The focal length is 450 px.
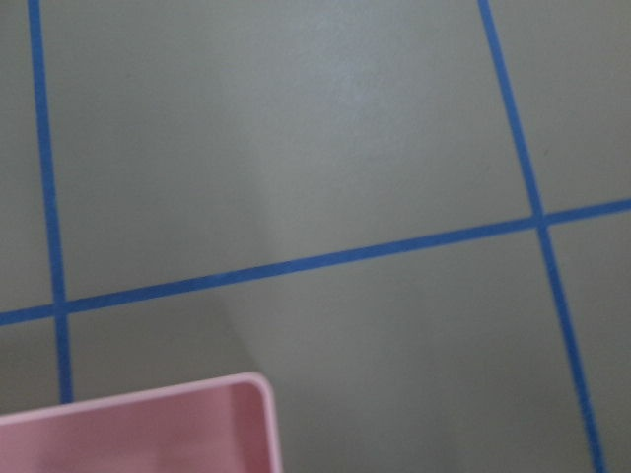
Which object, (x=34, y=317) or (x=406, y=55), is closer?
(x=34, y=317)

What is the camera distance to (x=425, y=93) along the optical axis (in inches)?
15.76

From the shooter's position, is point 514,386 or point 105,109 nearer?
point 514,386

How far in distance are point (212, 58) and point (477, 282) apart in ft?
0.973

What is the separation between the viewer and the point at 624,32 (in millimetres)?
419

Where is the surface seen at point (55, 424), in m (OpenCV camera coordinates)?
(-0.193, 0.141, 0.336)

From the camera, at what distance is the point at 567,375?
1.195ft

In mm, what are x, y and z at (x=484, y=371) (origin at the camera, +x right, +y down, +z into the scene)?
(135, 109, 362)

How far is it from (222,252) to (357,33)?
229mm

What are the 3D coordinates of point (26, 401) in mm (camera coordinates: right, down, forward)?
(-220, 127, 344)

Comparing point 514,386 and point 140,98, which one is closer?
point 514,386

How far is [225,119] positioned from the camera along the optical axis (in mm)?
389

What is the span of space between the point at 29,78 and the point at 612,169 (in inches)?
20.10

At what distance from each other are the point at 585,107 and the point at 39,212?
18.70 inches

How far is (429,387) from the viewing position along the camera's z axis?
35.9 cm

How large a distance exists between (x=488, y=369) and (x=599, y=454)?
0.354 feet

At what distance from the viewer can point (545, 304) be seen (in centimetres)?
37.3

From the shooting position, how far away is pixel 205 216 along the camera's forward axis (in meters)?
0.374

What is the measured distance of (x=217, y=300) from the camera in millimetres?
363

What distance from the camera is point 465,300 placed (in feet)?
1.218

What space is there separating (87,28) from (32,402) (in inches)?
12.38
